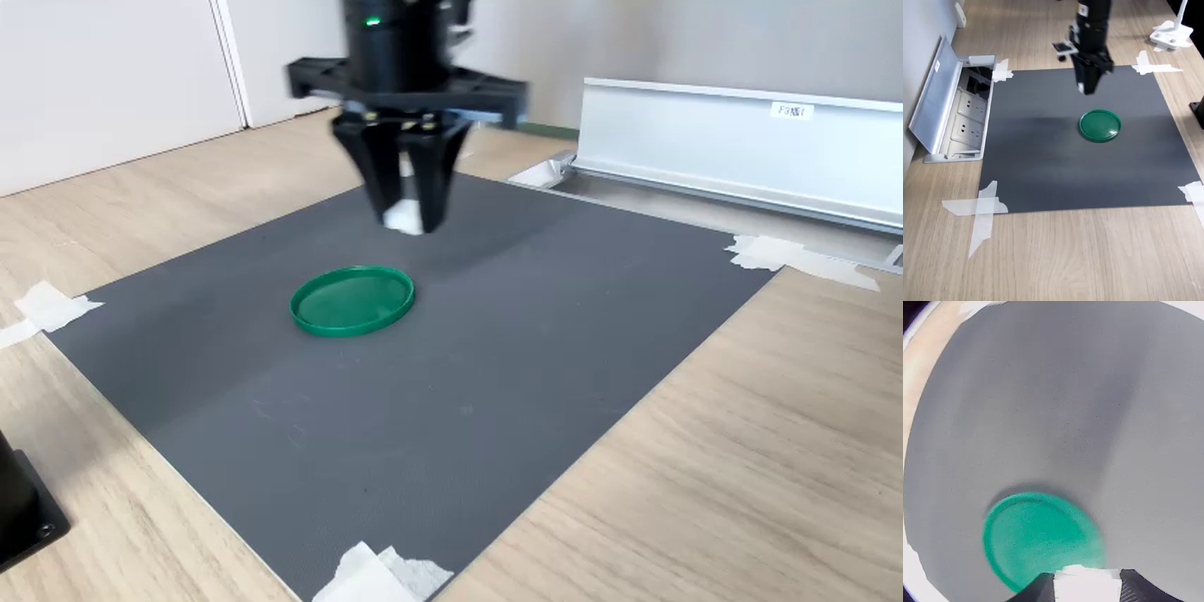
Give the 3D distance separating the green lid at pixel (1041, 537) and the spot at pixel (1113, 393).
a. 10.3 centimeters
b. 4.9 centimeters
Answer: a. 10.3 centimeters
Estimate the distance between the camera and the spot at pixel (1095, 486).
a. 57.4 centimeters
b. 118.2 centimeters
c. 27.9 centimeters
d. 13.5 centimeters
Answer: d. 13.5 centimeters
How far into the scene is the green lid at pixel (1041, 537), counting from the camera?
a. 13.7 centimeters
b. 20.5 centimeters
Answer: a. 13.7 centimeters
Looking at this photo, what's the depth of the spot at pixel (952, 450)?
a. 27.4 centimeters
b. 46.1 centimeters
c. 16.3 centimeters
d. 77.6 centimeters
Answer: c. 16.3 centimeters
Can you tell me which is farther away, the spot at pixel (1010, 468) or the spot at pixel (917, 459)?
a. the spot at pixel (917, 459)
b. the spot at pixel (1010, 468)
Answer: a. the spot at pixel (917, 459)
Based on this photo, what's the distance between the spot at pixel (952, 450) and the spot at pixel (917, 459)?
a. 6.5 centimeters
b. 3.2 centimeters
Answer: a. 6.5 centimeters
